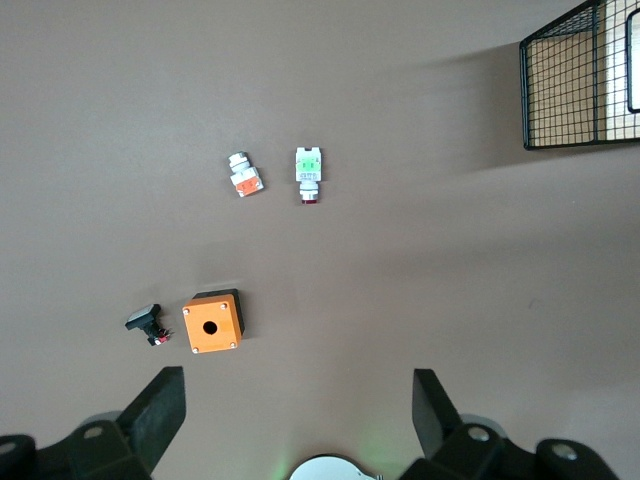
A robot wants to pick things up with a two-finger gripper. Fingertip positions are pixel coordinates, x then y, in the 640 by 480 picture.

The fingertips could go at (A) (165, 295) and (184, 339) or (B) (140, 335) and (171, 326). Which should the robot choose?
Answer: B

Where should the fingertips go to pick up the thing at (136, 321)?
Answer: [[138, 304], [159, 348]]

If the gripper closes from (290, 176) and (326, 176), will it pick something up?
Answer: Yes

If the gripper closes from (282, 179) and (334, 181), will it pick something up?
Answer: Yes

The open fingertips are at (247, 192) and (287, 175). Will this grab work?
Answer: No

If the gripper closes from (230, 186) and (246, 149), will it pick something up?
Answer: Yes

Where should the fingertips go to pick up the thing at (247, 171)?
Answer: [[228, 180], [262, 166]]

